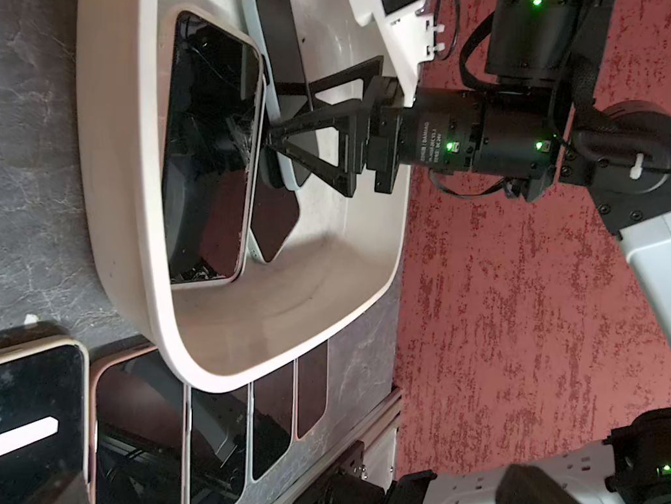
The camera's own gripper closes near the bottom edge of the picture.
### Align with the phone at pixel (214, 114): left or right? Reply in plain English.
To reach the phone at pixel (214, 114), the hand has to go left.

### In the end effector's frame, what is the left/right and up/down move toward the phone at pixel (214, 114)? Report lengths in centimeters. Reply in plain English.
The sideways and vertical offset from the gripper's axis to the phone at pixel (214, 114) is 5.2 cm to the left and 3.2 cm up.

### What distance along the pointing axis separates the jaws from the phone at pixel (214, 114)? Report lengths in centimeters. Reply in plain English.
The forward offset of the phone at pixel (214, 114) from the gripper's fingertips along the approach axis is 21.3 cm.

